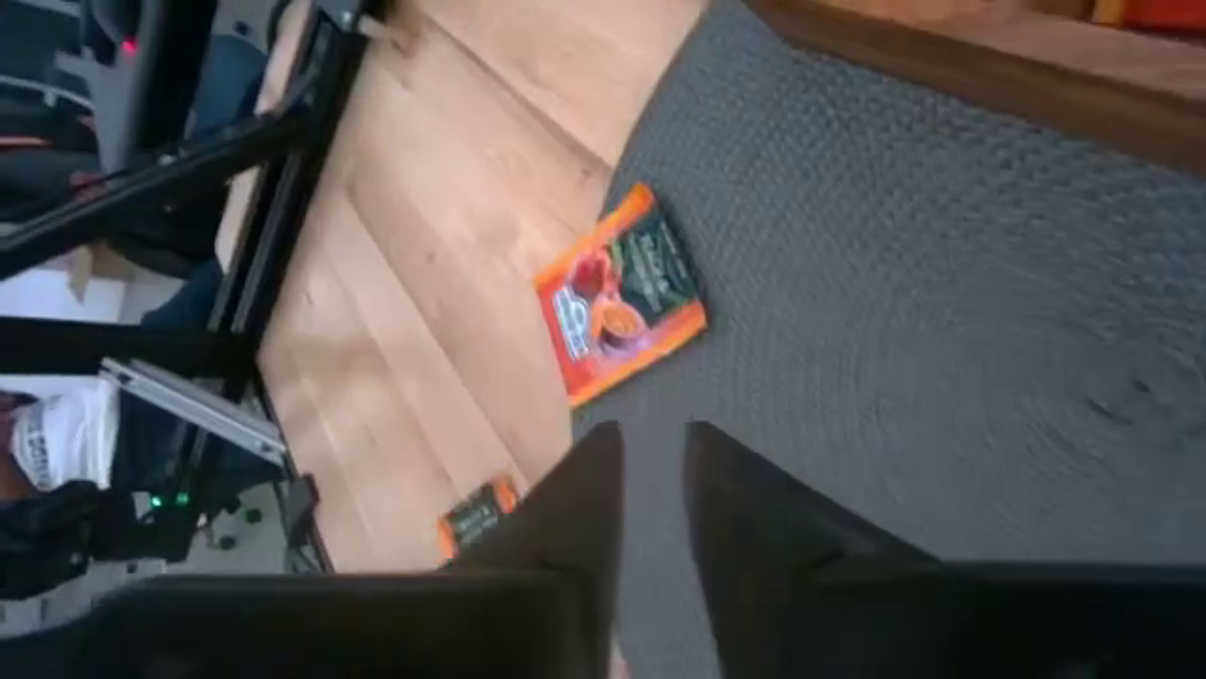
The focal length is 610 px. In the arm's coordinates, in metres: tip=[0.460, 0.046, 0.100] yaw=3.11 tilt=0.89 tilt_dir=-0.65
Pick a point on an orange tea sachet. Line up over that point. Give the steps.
Orange tea sachet: pixel (622, 308)
Going straight down, the gripper lands at: (875, 434)
Offset right in the picture ~ -0.094 m
Offset up in the picture ~ 0.047 m
Picture right, in the arm's axes = (cos(yaw), sin(yaw)) = (cos(3.11), sin(3.11)) = (-1.000, 0.032)
Picture up, in the arm's axes = (-sin(yaw), cos(yaw)) = (-0.032, -1.000)
Move = offset right * picture right + offset up * picture up = -0.094 * (-1.000, 0.032) + 0.047 * (-0.032, -1.000) = (0.092, -0.050) m
Goal = tip + move = (0.460, 0.046) + (0.092, -0.050) = (0.552, -0.004) m
Length of the move = sqrt(0.092**2 + (-0.050)**2) = 0.105 m
Lined up to begin with (within 0.02 m)? 0.105 >= 0.02, so no
